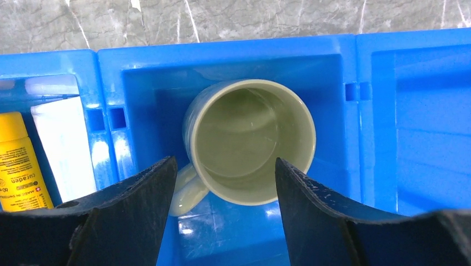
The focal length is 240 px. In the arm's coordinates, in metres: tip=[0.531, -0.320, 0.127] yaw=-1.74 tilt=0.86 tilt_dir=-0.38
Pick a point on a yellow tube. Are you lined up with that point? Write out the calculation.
Yellow tube: at (25, 196)
Going straight down, the gripper lands at: (206, 146)
Gap right in the image ≈ -0.153 m
Gap up in the image ≈ -0.038 m
Image right, in the arm's axes = (cos(yaw), sin(yaw)) = (cos(-1.74), sin(-1.74)) = (-0.168, -0.986)
Image up, in the arm's axes = (-sin(yaw), cos(yaw)) = (0.986, -0.168)
Move = gap right · image right + gap up · image up = -0.153 · (-0.168, -0.986) + (-0.038) · (0.986, -0.168) = (-0.012, 0.157) m
Goal = tip + move = (0.531, -0.320) + (-0.012, 0.157) = (0.519, -0.163) m
Length of the move = √((-0.012)² + 0.157²) = 0.157 m
Lined up (within 0.02 m)? 0.157 ≥ 0.02, so no
